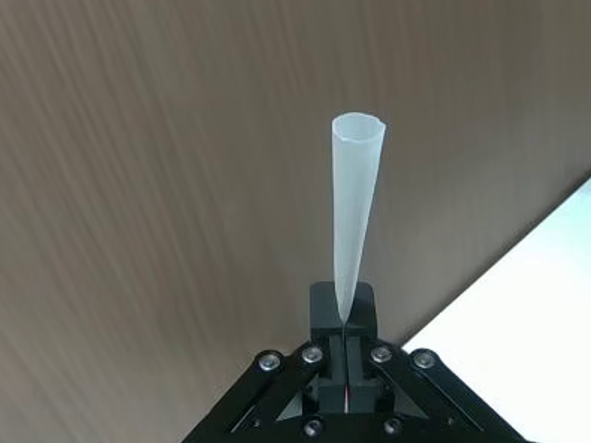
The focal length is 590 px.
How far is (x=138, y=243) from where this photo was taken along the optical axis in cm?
31.4

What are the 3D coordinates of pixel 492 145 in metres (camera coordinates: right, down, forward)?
(0.164, -0.063, 0.480)

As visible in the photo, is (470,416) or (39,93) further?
(39,93)

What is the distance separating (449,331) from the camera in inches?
19.01

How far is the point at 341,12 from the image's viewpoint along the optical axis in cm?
34.3

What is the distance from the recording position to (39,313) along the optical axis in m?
0.294

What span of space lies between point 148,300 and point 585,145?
466 millimetres

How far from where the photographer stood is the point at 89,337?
315 millimetres

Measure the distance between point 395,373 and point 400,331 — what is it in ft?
1.114

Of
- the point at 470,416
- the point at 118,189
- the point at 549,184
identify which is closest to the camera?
the point at 470,416

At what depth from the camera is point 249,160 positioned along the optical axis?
1.112ft

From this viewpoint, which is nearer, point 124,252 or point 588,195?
point 124,252

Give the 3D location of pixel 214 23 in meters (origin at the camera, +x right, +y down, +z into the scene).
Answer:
(-0.041, -0.102, 0.297)

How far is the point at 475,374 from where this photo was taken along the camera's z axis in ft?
1.463

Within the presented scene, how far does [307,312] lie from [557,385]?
18.6 centimetres

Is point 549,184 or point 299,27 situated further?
point 549,184

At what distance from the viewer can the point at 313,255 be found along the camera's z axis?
1.297ft

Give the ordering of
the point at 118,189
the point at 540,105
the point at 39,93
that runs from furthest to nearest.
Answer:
the point at 540,105, the point at 118,189, the point at 39,93

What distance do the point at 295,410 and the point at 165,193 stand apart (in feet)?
0.606

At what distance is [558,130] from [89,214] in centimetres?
43.6

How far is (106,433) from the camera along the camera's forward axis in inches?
13.46

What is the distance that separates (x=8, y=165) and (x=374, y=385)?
0.192 m

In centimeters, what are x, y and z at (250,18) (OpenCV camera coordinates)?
(-2.4, -10.8, 30.8)
